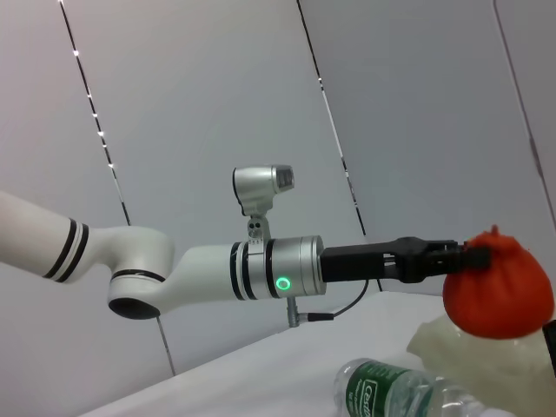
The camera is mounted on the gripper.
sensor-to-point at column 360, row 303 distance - 94.6 centimeters
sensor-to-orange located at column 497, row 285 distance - 44.7 centimeters
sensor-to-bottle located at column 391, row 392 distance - 43.2 centimeters
